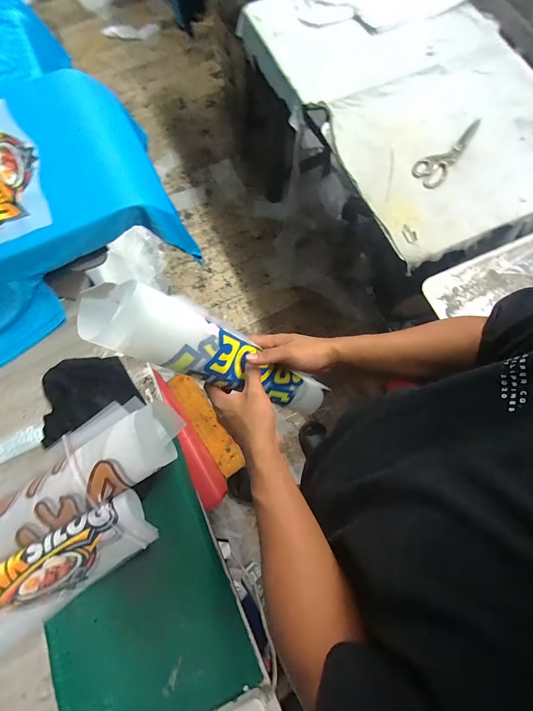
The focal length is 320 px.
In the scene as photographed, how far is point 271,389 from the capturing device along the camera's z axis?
467 millimetres

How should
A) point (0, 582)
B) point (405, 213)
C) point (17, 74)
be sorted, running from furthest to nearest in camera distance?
point (17, 74), point (405, 213), point (0, 582)

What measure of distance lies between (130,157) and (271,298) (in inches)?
38.11

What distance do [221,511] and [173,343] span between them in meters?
1.154

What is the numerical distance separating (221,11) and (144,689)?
90.18 inches

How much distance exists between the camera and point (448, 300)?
647 mm

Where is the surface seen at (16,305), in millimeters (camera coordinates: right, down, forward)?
(-508, -101, 649)

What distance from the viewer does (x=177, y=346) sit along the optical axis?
1.180ft

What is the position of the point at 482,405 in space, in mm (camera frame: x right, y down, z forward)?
(194, 45, 287)

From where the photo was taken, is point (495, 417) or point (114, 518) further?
point (114, 518)

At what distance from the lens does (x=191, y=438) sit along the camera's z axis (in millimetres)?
832

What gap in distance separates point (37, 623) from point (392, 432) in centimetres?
64.1

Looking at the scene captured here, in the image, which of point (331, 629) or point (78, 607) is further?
point (78, 607)

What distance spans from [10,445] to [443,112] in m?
1.200

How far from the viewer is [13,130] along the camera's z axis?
2.116 feet

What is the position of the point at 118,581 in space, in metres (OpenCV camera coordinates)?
(-0.254, 0.388, 0.549)

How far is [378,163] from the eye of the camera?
0.750 meters

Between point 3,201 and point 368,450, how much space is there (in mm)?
767

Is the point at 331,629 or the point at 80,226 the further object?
the point at 80,226

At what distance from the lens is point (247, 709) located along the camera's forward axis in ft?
1.568

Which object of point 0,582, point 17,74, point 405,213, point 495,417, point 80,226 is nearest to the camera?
point 495,417

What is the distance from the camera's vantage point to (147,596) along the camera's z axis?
1.797ft

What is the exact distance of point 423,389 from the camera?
36.3 centimetres
